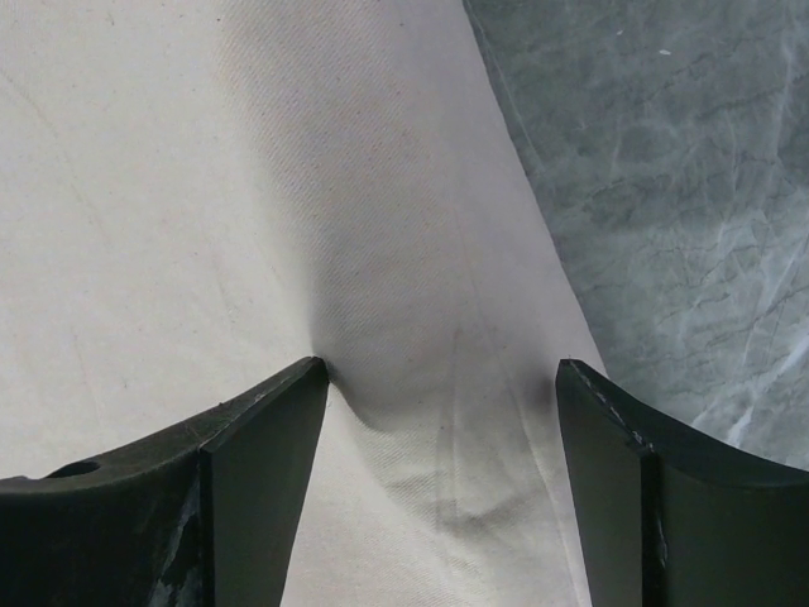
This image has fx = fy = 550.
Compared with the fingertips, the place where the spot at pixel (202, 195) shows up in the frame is higher.
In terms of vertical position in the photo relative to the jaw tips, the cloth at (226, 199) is further up.
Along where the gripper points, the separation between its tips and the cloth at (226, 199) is 4.3 cm.
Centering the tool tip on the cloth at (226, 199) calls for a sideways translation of 6.3 cm left.
